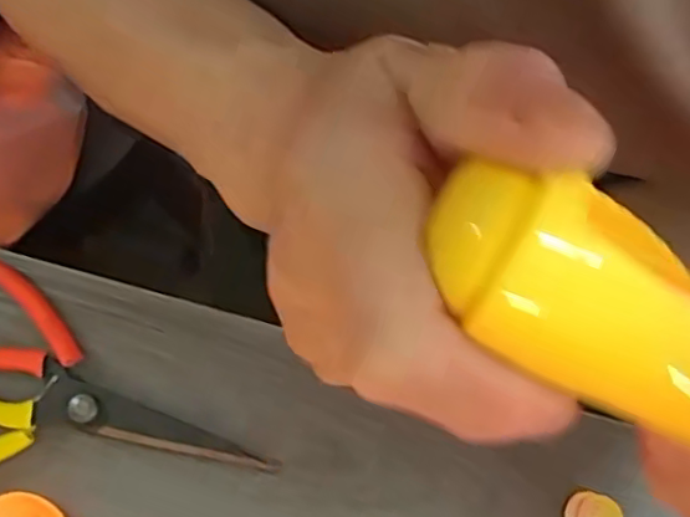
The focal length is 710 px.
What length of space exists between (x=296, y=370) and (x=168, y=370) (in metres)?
0.050

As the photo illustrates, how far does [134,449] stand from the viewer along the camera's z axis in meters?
0.271

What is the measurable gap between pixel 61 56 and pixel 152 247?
30.56 inches

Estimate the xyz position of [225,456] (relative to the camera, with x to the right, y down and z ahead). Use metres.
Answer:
(-0.044, 0.075, 0.266)

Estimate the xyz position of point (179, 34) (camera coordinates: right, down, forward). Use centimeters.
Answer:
(-4.7, -6.4, 21.5)

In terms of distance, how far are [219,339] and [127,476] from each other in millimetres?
62

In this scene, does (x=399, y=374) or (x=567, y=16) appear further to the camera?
(x=567, y=16)

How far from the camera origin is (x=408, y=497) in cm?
26.1

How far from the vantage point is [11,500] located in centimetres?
25.9

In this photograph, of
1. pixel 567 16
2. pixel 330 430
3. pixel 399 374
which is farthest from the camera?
pixel 330 430

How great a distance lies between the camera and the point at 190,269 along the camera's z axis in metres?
1.025

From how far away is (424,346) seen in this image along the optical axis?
110 mm

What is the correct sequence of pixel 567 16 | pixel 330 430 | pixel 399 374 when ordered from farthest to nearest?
pixel 330 430 → pixel 567 16 → pixel 399 374

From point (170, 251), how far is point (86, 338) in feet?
2.441

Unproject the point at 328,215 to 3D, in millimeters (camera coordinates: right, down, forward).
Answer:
(-2, -7, 122)

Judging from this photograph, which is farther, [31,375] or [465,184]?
[31,375]

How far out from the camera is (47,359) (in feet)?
0.910

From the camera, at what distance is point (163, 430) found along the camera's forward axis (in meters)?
0.270

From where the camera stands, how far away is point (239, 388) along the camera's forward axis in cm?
27.7

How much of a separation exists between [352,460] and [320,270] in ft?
0.520

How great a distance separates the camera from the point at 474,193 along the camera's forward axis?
4.61 inches

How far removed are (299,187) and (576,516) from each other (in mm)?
192
